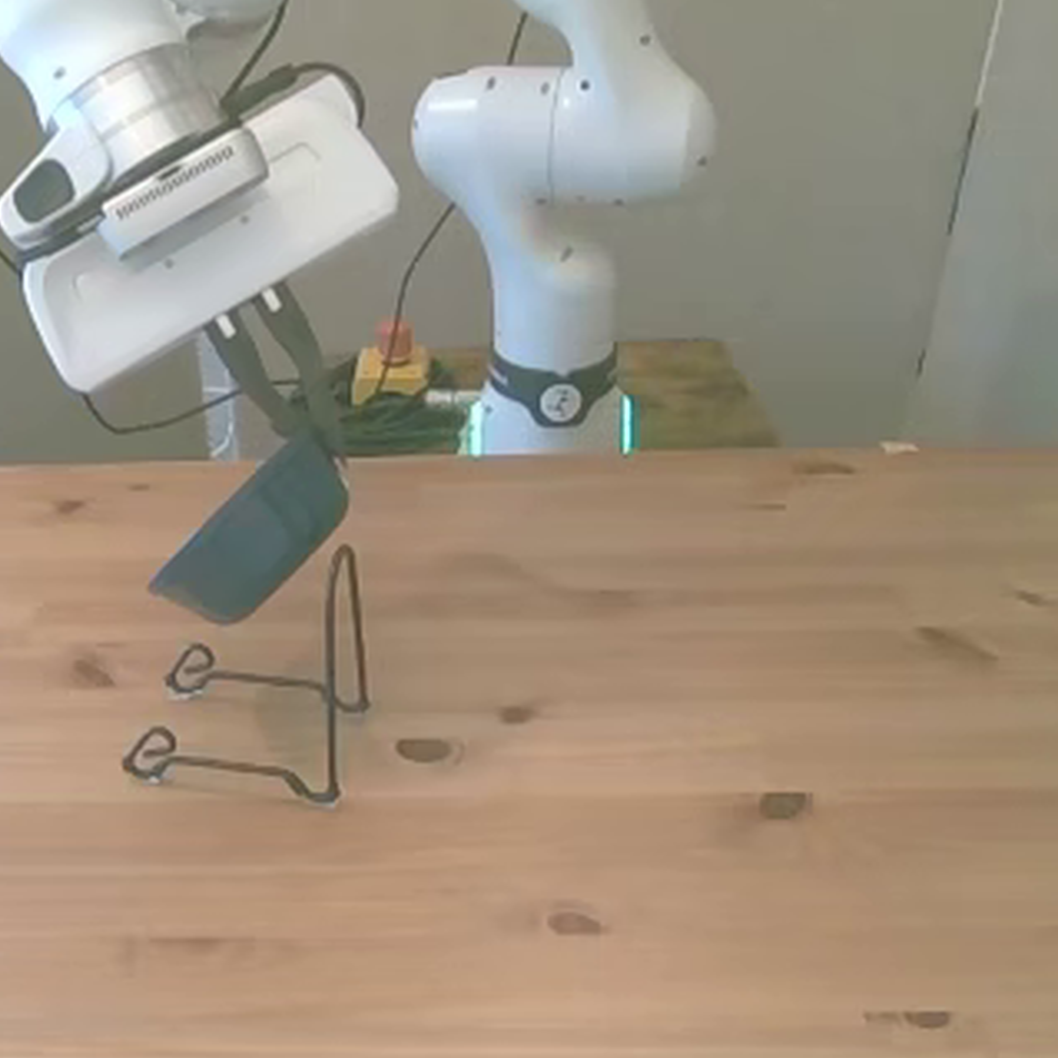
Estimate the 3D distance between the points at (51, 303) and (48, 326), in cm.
1.2
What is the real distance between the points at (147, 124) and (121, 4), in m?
0.062
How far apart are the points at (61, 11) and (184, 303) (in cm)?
15.0
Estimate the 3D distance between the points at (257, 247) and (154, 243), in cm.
5.3
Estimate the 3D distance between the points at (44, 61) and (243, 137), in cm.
10.3
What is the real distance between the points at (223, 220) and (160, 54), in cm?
8.4
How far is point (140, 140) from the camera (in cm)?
63.5
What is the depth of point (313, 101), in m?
0.663
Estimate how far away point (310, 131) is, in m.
0.663
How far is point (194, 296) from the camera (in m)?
0.669
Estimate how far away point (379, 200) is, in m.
0.669
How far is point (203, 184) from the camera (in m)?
0.664
